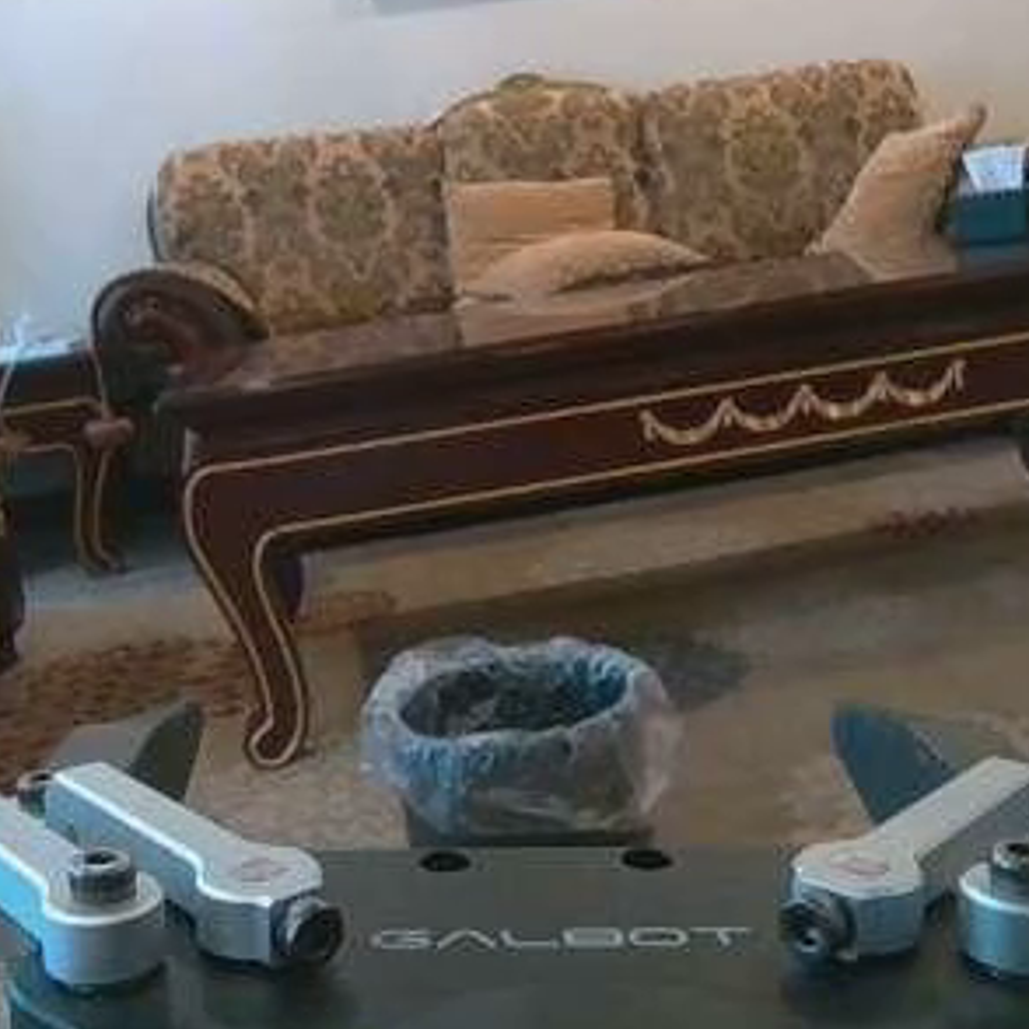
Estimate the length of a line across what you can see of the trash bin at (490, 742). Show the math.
Real span ≈ 27.3 cm
Edges: (362, 742), (677, 742)
Apparent span = 677 - 362 = 315 px
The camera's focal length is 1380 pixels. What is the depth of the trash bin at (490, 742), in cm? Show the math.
Distance from the camera = focal length × real span / apparent span = 1380 × 27.3 / 315 = 119.6 cm
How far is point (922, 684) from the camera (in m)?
1.783
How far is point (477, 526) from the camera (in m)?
3.014
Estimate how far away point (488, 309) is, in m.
2.382
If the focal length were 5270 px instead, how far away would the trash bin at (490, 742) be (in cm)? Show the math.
Distance from the camera = focal length × real span / apparent span = 5270 × 27.3 / 315 = 456.7 cm
